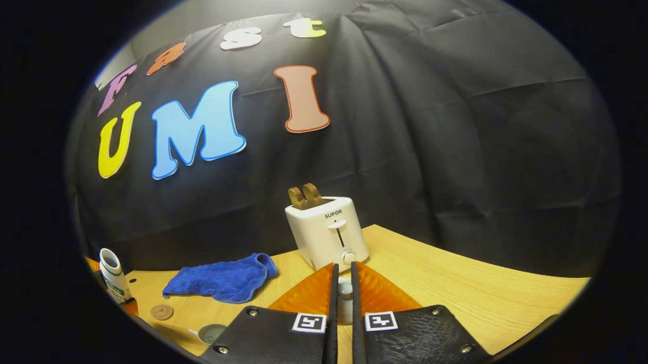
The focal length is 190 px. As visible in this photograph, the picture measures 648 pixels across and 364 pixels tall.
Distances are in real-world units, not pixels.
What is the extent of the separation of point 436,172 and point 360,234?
0.30 metres

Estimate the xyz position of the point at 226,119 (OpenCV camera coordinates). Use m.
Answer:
(-0.311, -0.223, 0.497)

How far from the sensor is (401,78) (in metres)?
0.50

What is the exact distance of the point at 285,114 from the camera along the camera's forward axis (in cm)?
57.8

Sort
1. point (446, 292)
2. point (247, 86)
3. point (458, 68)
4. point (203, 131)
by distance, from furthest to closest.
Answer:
point (247, 86) → point (203, 131) → point (458, 68) → point (446, 292)

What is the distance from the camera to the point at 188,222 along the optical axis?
1.453ft

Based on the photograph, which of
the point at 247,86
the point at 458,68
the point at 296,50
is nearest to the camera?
the point at 458,68

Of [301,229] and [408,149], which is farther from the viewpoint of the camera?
[408,149]

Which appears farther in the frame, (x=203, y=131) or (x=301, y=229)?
(x=203, y=131)

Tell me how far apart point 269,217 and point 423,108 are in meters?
0.60

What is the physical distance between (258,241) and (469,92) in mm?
780

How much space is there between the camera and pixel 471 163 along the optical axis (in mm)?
357

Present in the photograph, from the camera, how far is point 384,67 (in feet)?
1.81

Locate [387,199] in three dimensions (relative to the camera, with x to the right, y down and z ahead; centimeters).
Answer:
(21.4, 6.6, 59.9)

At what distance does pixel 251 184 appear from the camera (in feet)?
1.72

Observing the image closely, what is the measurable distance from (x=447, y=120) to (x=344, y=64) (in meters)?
0.54

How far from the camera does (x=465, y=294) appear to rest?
0.15 meters

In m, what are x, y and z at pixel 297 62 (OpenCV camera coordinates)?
(-0.119, -0.556, 0.608)

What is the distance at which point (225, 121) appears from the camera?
1.630 ft

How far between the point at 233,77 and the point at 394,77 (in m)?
0.57

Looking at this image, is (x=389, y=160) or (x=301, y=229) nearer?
(x=301, y=229)

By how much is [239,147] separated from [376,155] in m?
0.45

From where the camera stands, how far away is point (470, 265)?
0.20 metres
